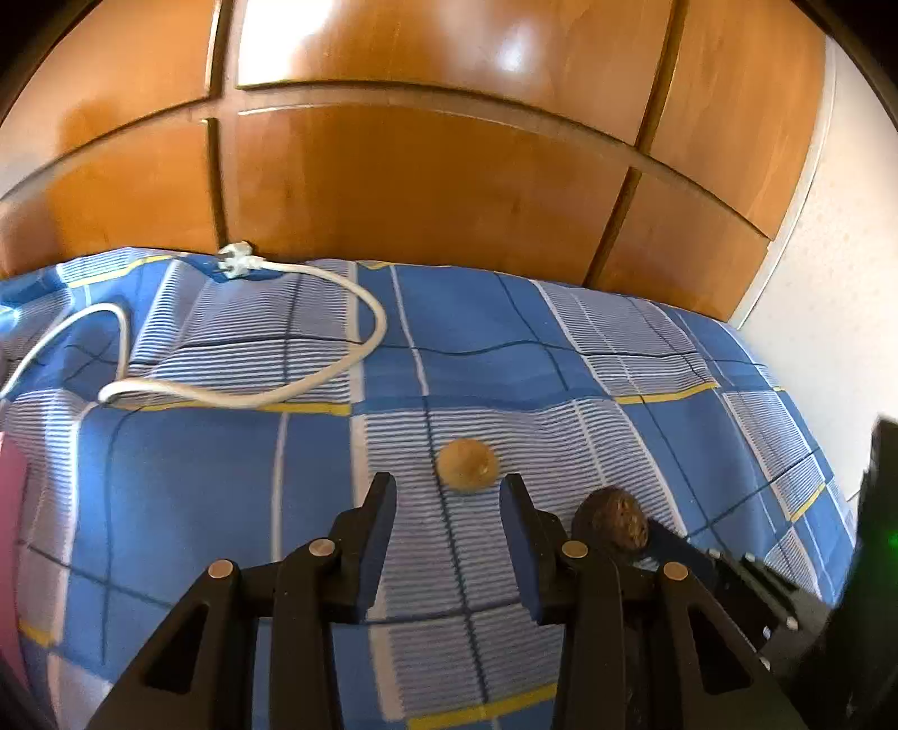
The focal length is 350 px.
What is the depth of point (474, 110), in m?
0.209
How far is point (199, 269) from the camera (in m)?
0.225
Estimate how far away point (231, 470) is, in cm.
13.5
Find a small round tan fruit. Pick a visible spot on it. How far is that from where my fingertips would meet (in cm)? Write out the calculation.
Where the fingertips would meet: pixel (445, 479), depth ≈ 13.1 cm
Small round tan fruit: pixel (466, 462), depth ≈ 15.0 cm
Forward = object depth - fingertip depth = 15.0 - 13.1 = 1.9 cm
Right of the fingertips ≈ 0.9 cm
Down from the fingertips ≈ -0.3 cm
Total distance = √(forward² + right² + down²) = √(1.9² + 0.9² + (-0.3)²) = 2.1 cm
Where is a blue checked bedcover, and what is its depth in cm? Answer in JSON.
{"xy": [584, 388], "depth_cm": 21.3}
